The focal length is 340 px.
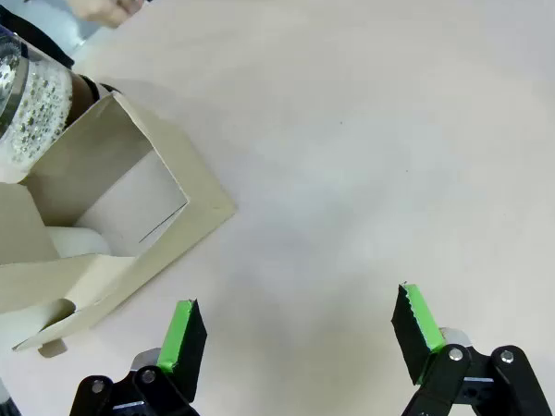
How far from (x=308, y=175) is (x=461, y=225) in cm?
12.0

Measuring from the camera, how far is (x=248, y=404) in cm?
23.5

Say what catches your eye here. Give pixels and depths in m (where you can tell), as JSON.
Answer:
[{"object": "clear glass carafe", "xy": [11, 92]}, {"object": "brown cardboard carrier", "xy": [123, 177], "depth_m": 0.268}]

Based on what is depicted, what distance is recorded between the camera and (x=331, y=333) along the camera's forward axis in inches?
9.07

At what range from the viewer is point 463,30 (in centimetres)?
23.3

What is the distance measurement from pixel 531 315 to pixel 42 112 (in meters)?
0.392

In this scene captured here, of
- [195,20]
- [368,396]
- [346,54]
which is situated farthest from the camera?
[195,20]

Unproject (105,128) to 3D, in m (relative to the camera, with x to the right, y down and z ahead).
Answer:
(-0.113, -0.053, 0.197)

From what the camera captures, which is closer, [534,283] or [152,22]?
[534,283]

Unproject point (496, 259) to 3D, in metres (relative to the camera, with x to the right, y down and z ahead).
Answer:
(0.166, 0.038, 0.215)

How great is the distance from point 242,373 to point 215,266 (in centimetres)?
8.7

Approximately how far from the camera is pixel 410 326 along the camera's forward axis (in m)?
0.111

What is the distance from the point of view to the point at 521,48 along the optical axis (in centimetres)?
22.2

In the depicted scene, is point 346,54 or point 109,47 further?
point 109,47

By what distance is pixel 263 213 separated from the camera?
0.807ft

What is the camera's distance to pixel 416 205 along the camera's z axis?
22.9cm

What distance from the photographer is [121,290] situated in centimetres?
21.2

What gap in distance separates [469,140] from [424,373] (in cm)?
19.7
